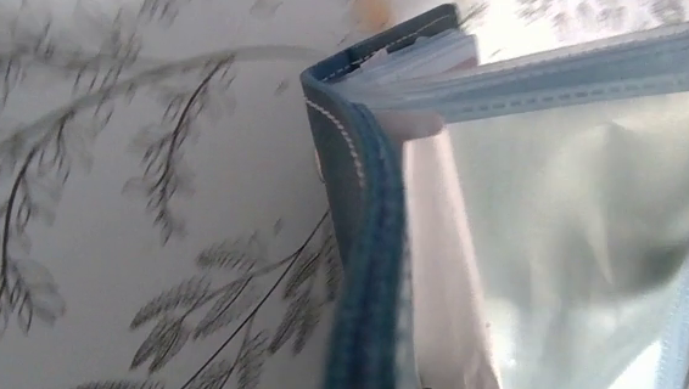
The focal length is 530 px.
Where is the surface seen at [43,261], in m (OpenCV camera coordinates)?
(-0.054, 0.012, 0.097)

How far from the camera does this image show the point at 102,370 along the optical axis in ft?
0.331

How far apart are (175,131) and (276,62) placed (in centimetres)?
3.2

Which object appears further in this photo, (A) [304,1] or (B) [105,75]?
(A) [304,1]

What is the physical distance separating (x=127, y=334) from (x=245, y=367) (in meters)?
0.027

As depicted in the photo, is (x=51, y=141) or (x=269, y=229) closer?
(x=51, y=141)

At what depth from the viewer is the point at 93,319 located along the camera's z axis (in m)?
0.101

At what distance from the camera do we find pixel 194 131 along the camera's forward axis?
0.117 metres

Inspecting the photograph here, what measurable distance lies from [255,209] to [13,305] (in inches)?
1.96

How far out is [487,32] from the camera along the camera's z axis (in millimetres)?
186

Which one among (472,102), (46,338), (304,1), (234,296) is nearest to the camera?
(472,102)

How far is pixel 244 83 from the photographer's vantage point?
0.126 metres

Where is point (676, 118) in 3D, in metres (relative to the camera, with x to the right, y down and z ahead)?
(0.053, -0.012, 0.081)

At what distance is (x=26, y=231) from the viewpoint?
96 millimetres

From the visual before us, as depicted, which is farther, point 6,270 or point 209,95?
point 209,95

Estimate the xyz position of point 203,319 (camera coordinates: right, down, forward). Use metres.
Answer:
(-0.030, 0.027, 0.114)

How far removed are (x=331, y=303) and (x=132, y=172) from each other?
0.185 ft

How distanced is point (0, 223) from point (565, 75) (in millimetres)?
96

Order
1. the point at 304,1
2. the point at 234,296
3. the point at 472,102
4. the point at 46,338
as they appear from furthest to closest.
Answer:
the point at 304,1 → the point at 234,296 → the point at 46,338 → the point at 472,102

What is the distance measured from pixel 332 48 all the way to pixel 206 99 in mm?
40

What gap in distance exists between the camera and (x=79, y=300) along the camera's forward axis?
0.100m

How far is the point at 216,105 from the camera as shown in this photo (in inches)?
4.76

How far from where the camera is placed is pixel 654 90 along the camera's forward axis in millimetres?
78
